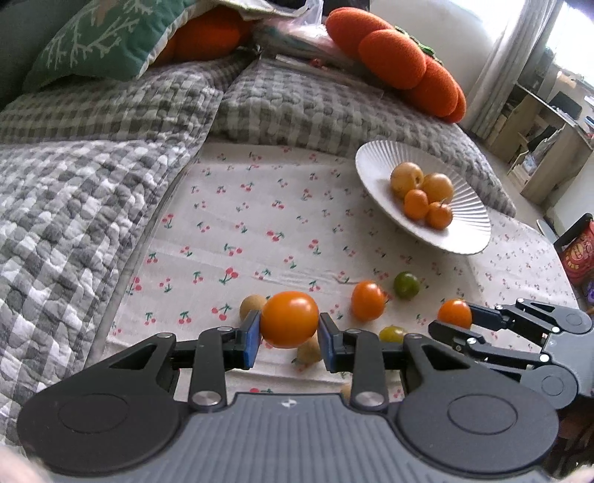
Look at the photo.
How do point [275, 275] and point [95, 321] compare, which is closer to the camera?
Point [95, 321]
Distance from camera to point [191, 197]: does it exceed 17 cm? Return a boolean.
True
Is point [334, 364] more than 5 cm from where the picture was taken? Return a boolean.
True
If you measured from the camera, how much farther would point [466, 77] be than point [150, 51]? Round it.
About 133 cm
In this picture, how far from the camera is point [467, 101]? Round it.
About 171 cm
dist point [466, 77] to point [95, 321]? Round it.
About 269 cm
